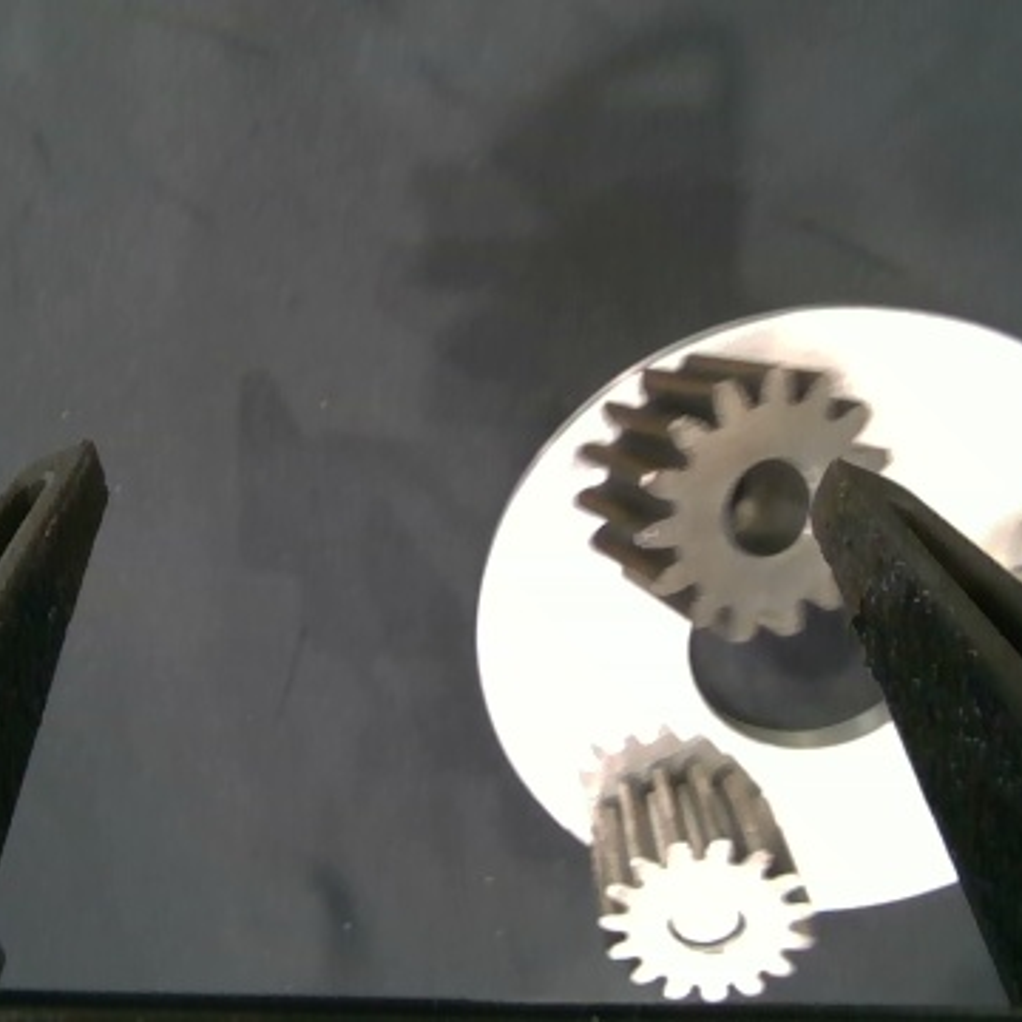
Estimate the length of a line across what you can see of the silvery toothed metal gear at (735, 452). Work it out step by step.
Real span ~ 4.4 cm
Opposite edges: (681, 612), (765, 364)
Span in the image = sqrt((765 - 681)**2 + (612 - 364)**2) = 262 px
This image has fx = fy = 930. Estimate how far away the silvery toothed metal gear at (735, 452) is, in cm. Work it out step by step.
Distance = focal length * real span / span in the image = 930 * 4.4 / 262 = 15.6 cm
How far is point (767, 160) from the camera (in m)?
0.168
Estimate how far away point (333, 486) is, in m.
0.199
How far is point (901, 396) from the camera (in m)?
0.172
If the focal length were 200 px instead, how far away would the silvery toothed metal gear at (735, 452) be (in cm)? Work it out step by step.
Distance = focal length * real span / span in the image = 200 * 4.4 / 262 = 3.4 cm
